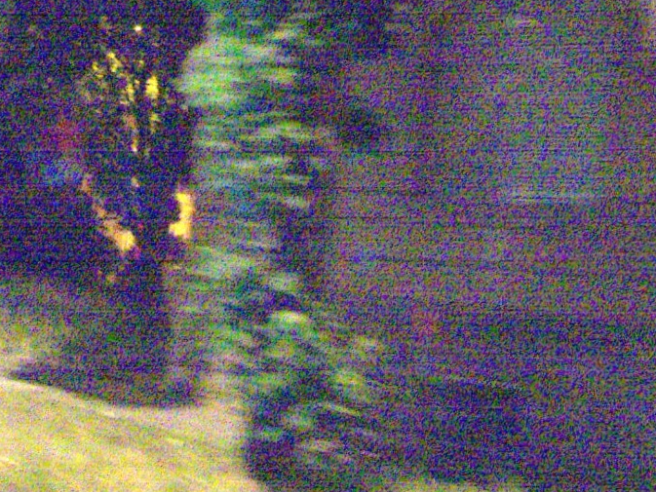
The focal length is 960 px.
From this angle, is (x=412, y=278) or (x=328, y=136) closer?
(x=328, y=136)

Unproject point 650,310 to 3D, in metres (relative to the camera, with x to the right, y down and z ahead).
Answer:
(2.28, 0.44, 7.28)

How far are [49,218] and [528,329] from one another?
56.4ft

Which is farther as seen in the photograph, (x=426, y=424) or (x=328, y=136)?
(x=426, y=424)

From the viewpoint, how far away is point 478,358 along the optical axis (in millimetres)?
7689

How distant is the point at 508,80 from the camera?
797cm

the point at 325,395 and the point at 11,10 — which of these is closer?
the point at 325,395

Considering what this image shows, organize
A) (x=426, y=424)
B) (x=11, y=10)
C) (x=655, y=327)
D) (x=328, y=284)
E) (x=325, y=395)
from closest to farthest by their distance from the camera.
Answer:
(x=325, y=395) → (x=328, y=284) → (x=655, y=327) → (x=426, y=424) → (x=11, y=10)

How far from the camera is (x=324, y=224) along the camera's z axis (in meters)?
5.56

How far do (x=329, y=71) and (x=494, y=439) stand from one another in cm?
341

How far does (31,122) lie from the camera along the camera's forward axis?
23.3 m

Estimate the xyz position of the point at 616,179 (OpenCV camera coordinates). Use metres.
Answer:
(2.09, -0.47, 7.45)

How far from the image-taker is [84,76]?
2155 cm

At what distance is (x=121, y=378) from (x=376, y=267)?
2.87 meters

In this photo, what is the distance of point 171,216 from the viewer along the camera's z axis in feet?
81.2

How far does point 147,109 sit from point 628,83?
19.4 metres

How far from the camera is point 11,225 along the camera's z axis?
835 inches

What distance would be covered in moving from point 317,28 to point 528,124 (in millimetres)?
3009

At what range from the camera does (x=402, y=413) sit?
7.89 meters

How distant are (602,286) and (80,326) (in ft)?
22.3

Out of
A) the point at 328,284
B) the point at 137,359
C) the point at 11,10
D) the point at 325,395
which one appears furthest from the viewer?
the point at 11,10

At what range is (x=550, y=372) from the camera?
7.50m

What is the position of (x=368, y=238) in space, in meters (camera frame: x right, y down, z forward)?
(0.32, -0.06, 8.15)
